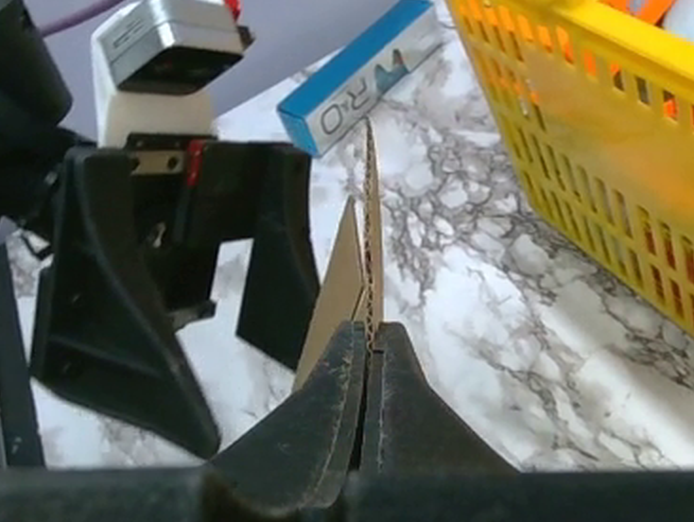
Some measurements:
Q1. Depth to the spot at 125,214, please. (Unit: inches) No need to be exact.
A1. About 11 in from the camera.

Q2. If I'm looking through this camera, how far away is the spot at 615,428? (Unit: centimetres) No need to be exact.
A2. That's 42 cm.

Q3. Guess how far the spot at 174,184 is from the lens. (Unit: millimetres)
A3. 341 mm, roughly.

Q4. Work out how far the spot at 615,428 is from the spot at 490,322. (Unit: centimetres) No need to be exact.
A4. The distance is about 11 cm.

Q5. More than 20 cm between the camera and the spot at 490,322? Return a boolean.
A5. True

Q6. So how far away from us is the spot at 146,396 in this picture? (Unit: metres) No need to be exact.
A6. Close to 0.29 m.

